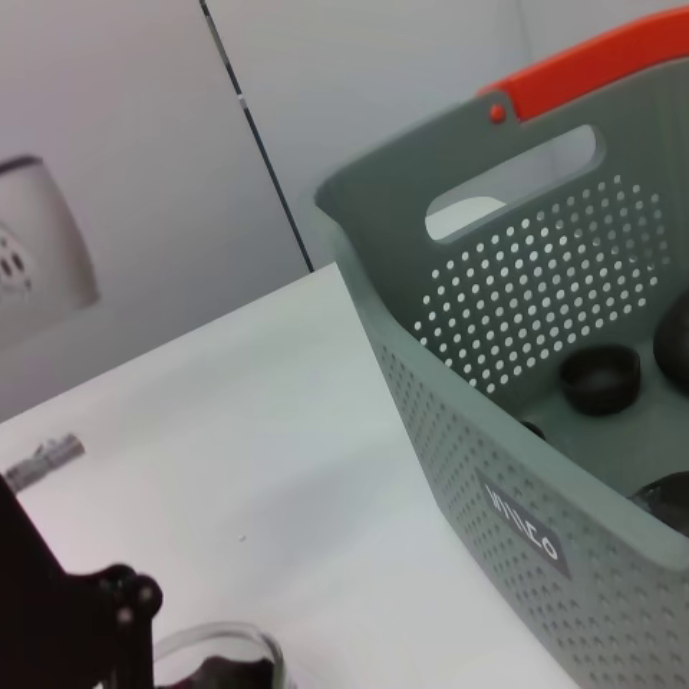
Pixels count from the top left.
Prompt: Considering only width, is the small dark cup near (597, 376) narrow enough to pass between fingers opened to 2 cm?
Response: No.

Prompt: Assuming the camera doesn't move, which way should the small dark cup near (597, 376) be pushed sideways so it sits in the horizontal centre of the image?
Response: left

